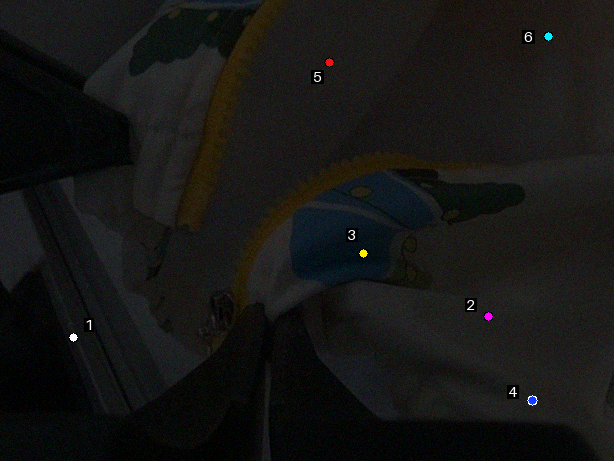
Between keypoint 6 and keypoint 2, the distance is 17.4 centimeters.
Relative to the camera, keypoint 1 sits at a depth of 38.9 centimeters.
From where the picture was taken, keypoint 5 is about 18.0 centimeters away.
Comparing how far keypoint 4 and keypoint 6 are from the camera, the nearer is keypoint 4.
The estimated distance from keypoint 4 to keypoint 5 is 11.7 centimeters.
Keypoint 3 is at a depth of 14.1 centimeters.
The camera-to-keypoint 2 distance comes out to 15.5 centimeters.
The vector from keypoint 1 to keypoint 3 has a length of 31.4 centimeters.
